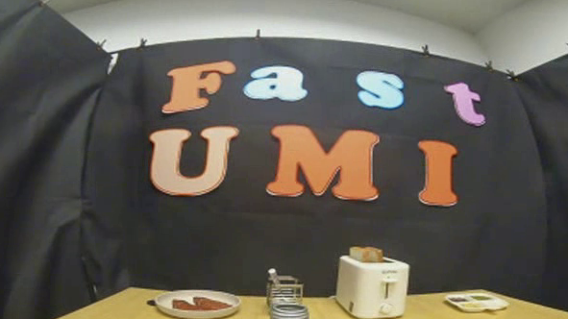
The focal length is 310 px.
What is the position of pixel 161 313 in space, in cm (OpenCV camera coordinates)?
(-25.7, 35.4, 54.1)

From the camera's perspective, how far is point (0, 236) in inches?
19.96

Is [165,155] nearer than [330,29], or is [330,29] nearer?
[165,155]

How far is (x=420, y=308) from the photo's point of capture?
58.8cm

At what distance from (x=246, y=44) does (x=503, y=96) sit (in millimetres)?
901

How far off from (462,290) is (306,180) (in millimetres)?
582

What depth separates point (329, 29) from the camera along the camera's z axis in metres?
1.277

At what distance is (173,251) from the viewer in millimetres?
777

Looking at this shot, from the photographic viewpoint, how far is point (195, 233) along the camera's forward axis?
790mm

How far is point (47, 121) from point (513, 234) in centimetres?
142.2

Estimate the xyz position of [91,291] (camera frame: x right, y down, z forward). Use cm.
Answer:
(-57.5, 41.3, 72.5)

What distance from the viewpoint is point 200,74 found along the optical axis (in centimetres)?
93.0

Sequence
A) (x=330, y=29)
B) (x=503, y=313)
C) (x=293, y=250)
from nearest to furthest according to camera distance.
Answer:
(x=503, y=313) < (x=293, y=250) < (x=330, y=29)

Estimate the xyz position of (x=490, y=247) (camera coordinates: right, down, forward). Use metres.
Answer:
(0.623, 0.256, 0.761)

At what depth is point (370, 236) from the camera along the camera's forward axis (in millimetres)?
779

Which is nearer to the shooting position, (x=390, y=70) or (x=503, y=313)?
(x=503, y=313)

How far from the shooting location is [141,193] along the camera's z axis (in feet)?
2.712

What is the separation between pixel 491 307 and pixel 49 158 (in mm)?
1201

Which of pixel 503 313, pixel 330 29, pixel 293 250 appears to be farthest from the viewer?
pixel 330 29

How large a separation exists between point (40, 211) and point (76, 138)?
27.8 centimetres

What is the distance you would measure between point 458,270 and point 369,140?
1.612 feet

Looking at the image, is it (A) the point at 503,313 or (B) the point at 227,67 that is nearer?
(A) the point at 503,313

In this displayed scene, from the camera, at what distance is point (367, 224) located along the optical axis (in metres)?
0.789
